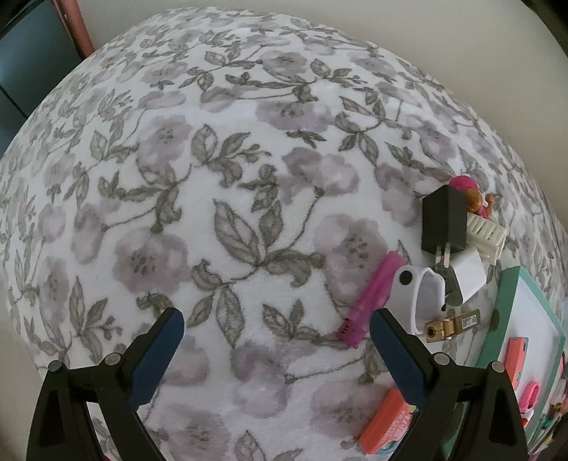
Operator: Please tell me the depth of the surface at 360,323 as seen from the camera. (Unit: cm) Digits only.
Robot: 15
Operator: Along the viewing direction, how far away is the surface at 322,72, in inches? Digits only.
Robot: 10
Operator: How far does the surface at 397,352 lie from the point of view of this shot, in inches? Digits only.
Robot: 3
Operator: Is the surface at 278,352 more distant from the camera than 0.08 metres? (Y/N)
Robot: Y
